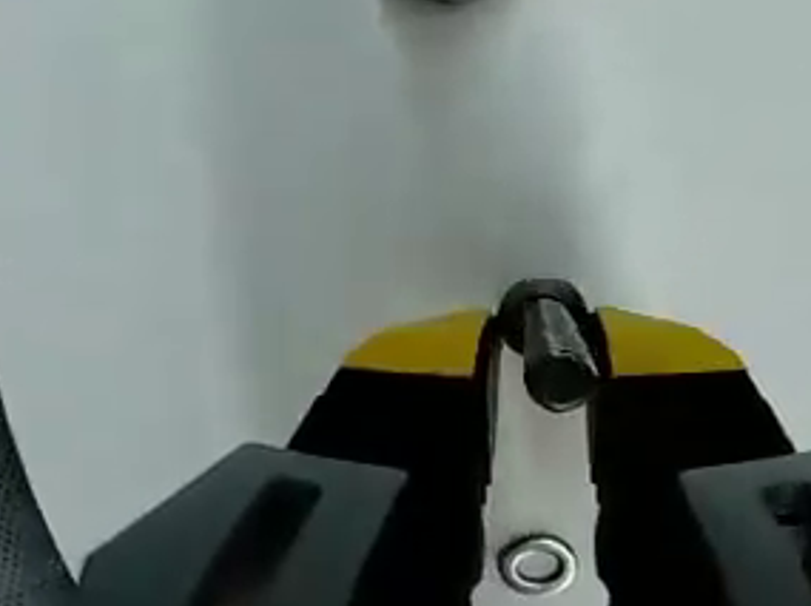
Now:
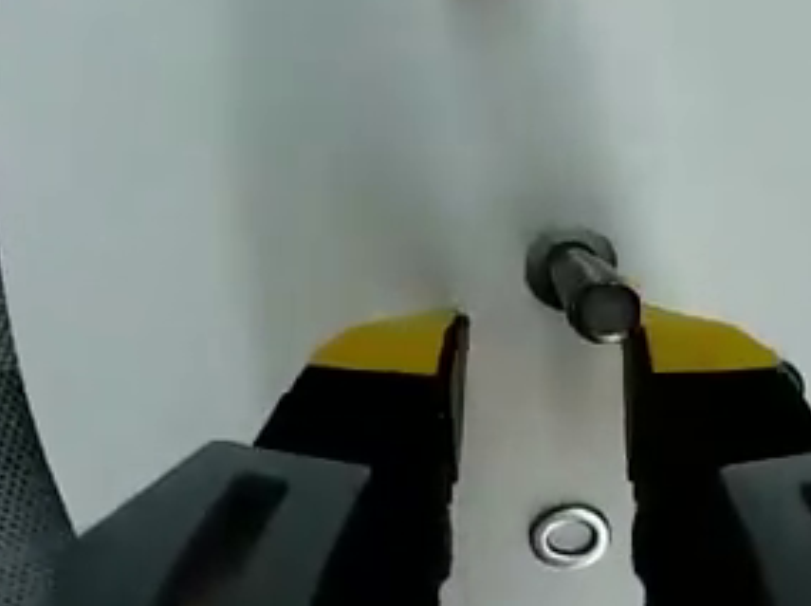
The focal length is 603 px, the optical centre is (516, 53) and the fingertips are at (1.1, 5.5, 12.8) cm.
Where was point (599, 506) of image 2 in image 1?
[565, 538]
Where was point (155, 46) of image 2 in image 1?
[120, 85]
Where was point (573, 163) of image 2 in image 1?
[533, 205]
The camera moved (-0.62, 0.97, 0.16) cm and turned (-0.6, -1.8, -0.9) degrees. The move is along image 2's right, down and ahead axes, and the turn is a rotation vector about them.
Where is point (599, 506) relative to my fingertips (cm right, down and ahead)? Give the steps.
Same point in image 1: (565, 538)
Lens distortion: too large to triangulate
Depth ≈ 11.3 cm
Right of the camera ≈ 2.0 cm
Down from the camera ≈ 10.8 cm
Offset = (right, down, depth) − fingertips = (2.0, 10.8, 11.3) − (1.1, 5.5, 12.8) = (0.9, 5.3, -1.5) cm
Would the fingertips close on that exact spot? no
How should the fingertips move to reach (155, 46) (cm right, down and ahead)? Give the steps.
Same point in image 1: (120, 85)
Lens distortion: too large to triangulate
Depth ≈ 14.2 cm
Right of the camera ≈ -9.8 cm
Down from the camera ≈ -0.2 cm
Offset = (right, down, depth) − fingertips = (-9.8, -0.2, 14.2) − (1.1, 5.5, 12.8) = (-10.9, -5.7, 1.4) cm
Would the fingertips close on that exact spot? no
